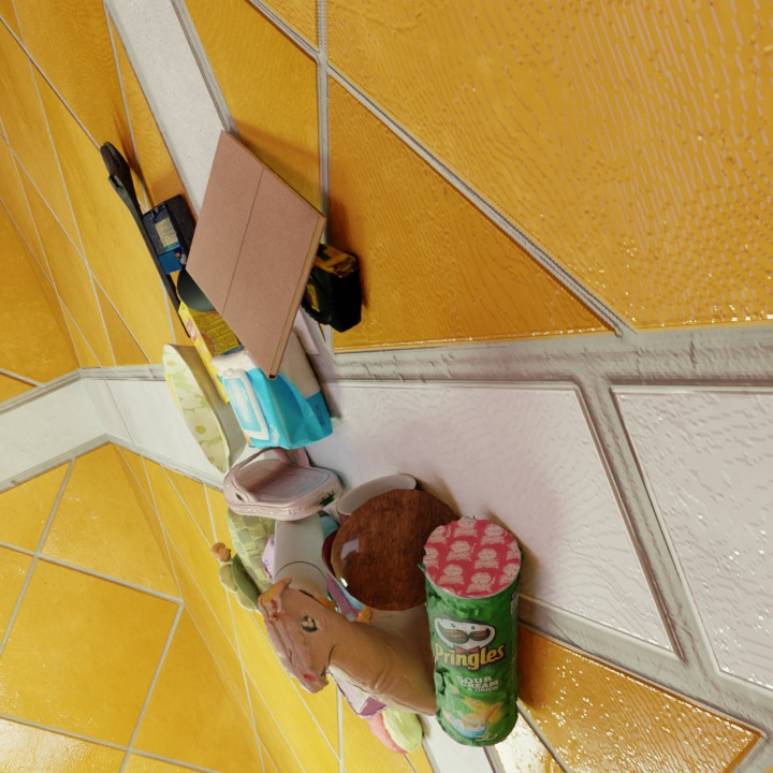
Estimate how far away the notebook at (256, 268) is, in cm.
84.7
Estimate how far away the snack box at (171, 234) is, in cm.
119.0
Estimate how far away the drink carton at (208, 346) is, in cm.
119.6
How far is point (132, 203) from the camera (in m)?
1.269
